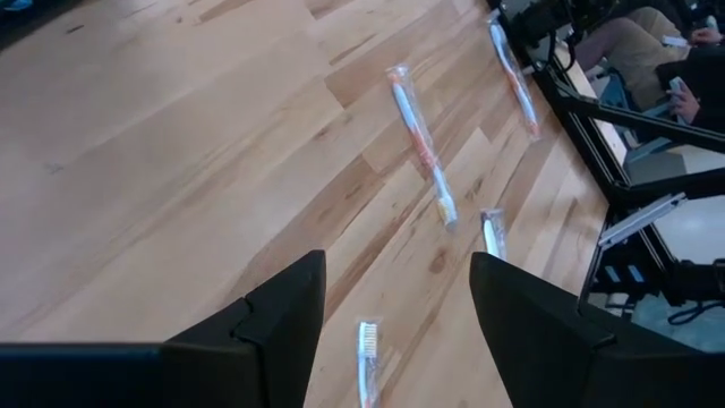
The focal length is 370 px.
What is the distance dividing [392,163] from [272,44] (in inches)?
6.76

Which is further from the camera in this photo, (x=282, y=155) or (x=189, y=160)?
(x=282, y=155)

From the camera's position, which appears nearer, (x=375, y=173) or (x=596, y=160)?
(x=375, y=173)

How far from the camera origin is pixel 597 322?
0.211ft

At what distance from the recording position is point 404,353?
37.3cm

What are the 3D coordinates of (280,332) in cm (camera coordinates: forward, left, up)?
(6.5, 1.5, -2.2)

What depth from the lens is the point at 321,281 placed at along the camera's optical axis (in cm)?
9.7

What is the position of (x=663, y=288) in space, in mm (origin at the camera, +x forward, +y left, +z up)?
(745, -612, -167)

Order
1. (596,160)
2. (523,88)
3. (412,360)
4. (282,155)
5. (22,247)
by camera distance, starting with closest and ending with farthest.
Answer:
(22,247), (282,155), (412,360), (523,88), (596,160)

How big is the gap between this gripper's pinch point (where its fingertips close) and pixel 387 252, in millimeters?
276

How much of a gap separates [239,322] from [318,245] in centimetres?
27.9

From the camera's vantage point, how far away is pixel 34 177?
0.236 m

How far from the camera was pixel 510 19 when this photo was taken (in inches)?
23.02

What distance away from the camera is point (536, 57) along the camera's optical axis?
0.608 meters

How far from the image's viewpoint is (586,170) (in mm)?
675

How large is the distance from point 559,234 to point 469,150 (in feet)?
0.732

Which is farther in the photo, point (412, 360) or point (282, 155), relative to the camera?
point (412, 360)

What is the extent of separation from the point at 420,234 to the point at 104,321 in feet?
0.972

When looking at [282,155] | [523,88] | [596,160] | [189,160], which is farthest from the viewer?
[596,160]

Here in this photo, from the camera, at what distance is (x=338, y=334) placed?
335 millimetres

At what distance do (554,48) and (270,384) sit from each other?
27.28 inches

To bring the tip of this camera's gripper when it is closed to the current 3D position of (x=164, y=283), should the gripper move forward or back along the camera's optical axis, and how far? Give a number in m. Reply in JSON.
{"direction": "forward", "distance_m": 0.157}

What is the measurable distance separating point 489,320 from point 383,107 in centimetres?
35.6

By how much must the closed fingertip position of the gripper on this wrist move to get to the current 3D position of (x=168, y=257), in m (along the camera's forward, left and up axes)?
(0.161, 0.156, -0.018)

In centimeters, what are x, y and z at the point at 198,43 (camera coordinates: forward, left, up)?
(31.3, 14.3, 14.0)

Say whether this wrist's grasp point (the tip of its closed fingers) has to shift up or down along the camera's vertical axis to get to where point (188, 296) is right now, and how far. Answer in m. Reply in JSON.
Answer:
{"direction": "down", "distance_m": 0.048}

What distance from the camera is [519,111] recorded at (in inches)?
22.88
